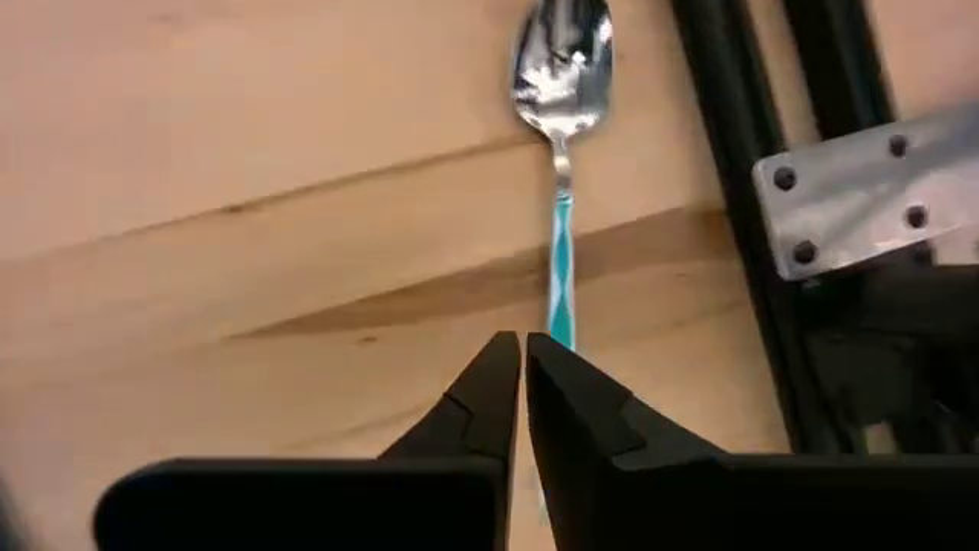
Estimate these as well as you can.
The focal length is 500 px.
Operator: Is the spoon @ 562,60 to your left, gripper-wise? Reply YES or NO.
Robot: NO
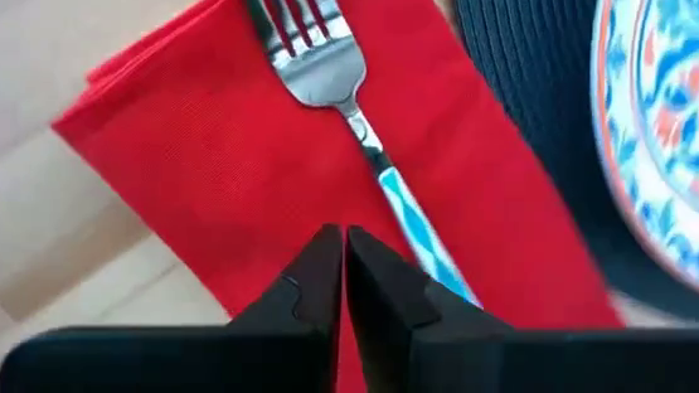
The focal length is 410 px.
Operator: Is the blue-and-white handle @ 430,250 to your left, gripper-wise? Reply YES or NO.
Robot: NO
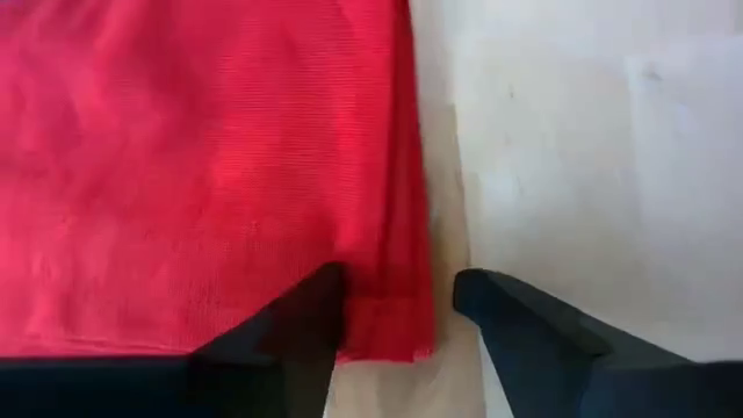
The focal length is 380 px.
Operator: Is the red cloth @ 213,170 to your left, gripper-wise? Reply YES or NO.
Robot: YES
